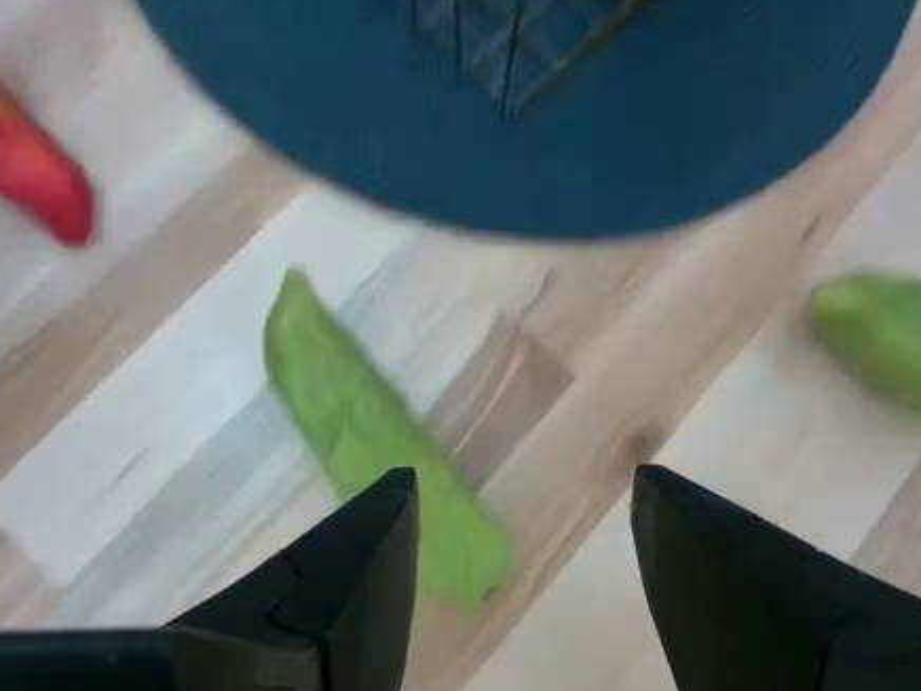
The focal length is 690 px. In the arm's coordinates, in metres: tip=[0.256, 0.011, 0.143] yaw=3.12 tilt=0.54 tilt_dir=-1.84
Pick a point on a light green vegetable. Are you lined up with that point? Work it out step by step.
Light green vegetable: pixel (364, 434)
Where the gripper would land: (443, 500)
Error right in the image ≈ -0.026 m
Error up in the image ≈ 0.021 m
Image right, in the arm's axes = (cos(yaw), sin(yaw)) = (cos(3.12), sin(3.12)) = (-1.000, 0.022)
Image up, in the arm's axes = (-sin(yaw), cos(yaw)) = (-0.022, -1.000)
Move = error right · image right + error up · image up = -0.026 · (-1.000, 0.022) + 0.021 · (-0.022, -1.000) = (0.026, -0.022) m
Target = tip + move = (0.256, 0.011) + (0.026, -0.022) = (0.282, -0.011) m
Length of the move = √(0.026² + (-0.022)²) = 0.034 m
Lined up (within 0.02 m)? 0.034 ≥ 0.02, so no
